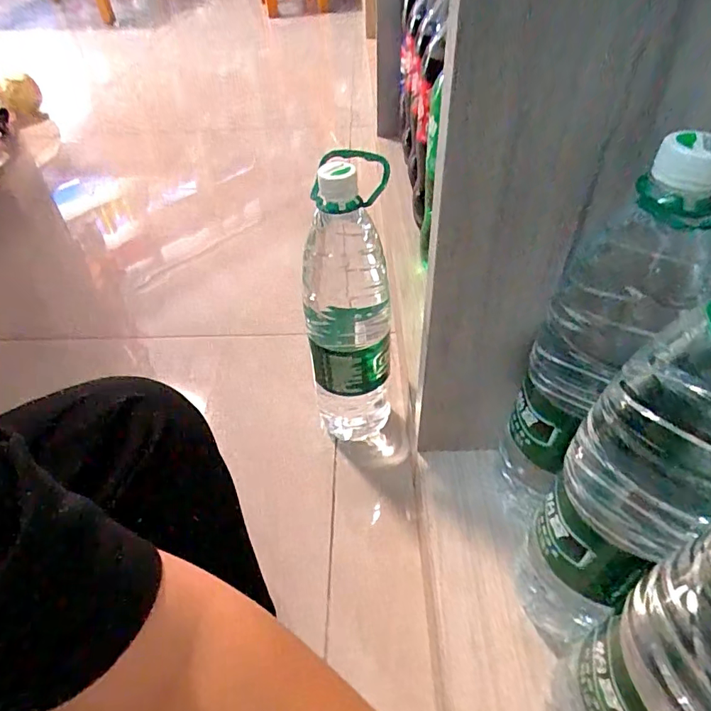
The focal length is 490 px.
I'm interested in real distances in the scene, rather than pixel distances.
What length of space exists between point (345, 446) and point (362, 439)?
0.022 meters

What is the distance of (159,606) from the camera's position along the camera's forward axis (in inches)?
8.72

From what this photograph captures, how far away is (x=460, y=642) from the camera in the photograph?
38.1 cm

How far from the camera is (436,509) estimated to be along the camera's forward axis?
1.506 ft

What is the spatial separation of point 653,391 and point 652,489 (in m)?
0.055

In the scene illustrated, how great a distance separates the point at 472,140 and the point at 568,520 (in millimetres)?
232

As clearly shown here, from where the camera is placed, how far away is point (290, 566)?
52.9cm

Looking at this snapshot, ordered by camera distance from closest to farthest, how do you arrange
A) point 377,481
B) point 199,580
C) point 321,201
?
point 199,580, point 321,201, point 377,481

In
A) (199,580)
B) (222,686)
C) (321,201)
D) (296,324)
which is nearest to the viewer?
(222,686)

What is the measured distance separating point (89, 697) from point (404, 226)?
754mm

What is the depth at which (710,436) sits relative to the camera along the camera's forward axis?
0.243 m

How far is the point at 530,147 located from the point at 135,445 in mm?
310

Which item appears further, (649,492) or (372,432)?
(372,432)

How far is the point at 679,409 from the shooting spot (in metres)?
0.246

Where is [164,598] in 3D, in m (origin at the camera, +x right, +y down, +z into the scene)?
(-0.087, 0.111, 0.223)

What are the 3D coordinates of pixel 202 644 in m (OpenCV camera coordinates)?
(-0.069, 0.130, 0.220)

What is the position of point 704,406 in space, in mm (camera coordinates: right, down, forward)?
(172, 25, 241)

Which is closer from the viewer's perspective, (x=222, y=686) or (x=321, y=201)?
(x=222, y=686)

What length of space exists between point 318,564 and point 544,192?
42.2 centimetres

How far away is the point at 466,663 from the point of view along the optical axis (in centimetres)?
37.1

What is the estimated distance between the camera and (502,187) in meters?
0.316

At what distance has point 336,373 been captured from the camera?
50.5cm

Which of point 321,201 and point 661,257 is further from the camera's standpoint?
point 321,201
